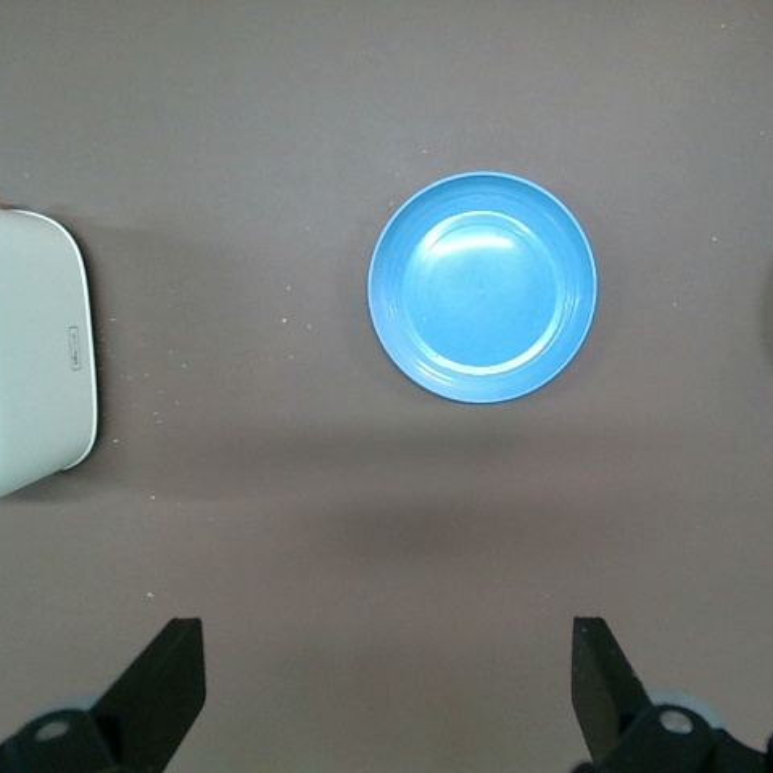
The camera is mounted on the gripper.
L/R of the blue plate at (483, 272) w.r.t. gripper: right
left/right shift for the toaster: left 29.7 centimeters
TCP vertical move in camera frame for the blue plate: up
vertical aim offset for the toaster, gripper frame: up 8.9 centimeters
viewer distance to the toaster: 44.1 centimeters
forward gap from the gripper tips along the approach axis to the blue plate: 40.8 centimeters
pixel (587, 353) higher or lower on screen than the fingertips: higher
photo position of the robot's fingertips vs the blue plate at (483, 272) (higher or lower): lower
